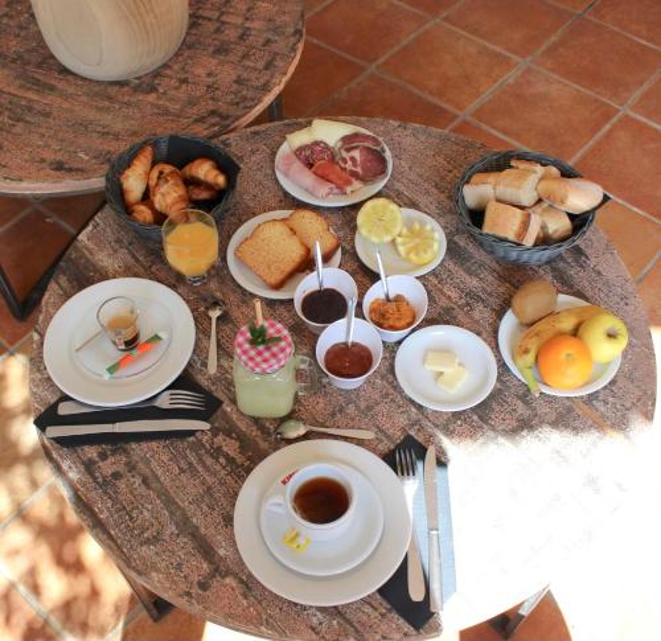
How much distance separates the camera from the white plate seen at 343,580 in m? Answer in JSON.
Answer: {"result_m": 1.26}
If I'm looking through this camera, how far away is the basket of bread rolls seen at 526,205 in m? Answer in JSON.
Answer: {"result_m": 1.56}
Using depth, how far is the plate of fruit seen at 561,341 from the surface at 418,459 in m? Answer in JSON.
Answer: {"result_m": 0.25}
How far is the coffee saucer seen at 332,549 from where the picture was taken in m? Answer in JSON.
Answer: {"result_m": 1.28}
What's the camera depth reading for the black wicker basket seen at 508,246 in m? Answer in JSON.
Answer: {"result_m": 1.53}
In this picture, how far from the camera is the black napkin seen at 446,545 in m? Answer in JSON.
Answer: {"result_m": 1.30}
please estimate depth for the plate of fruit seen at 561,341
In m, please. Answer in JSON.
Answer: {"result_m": 1.40}
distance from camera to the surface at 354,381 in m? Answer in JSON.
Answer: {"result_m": 1.42}
